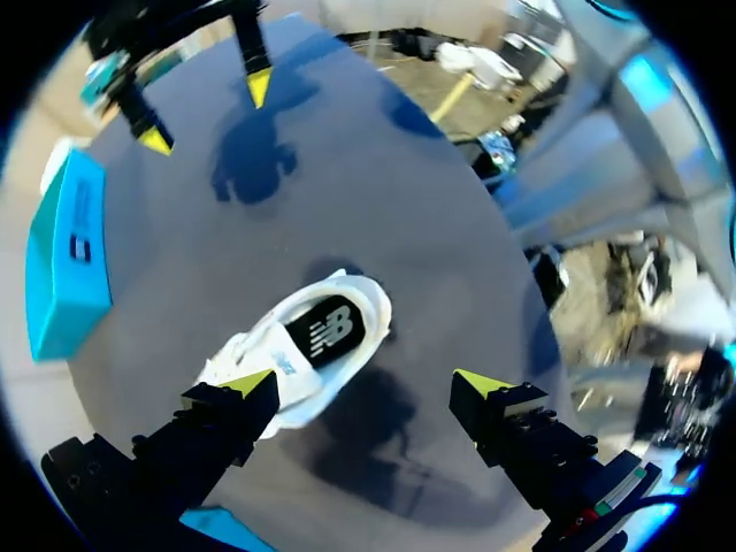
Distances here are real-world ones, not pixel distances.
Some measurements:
<question>Distance of the spot at 327,399 relative to the spot at 369,74? Roughly is fine. Reply in plain English.</question>
<answer>approx 527 mm</answer>
<question>Distance of the spot at 477,289 relative to the spot at 564,228? Roughly is fine. Reply in plain English.</question>
<answer>approx 451 mm</answer>
<question>Distance of the spot at 488,91 relative to the spot at 369,191? Roughly is fine. Reply in plain English.</question>
<answer>approx 2101 mm</answer>
<question>Give the depth of the spot at 564,228 relative to the camera. Roughly is fine. Reply in plain English.</question>
<answer>486 mm.</answer>
<question>For this image, is the camera closer to the spot at 477,289 or not, when compared with the spot at 327,399?</question>
<answer>nope</answer>
